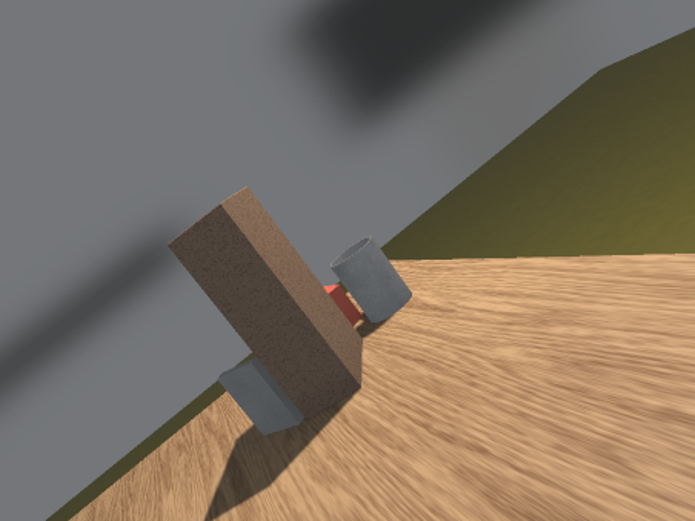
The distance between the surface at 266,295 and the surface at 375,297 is 20.5 cm.
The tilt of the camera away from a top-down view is 80 deg.
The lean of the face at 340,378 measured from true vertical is 0 deg.
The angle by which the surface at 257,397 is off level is 90 deg.
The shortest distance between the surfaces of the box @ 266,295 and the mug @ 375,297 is 3.7 cm.
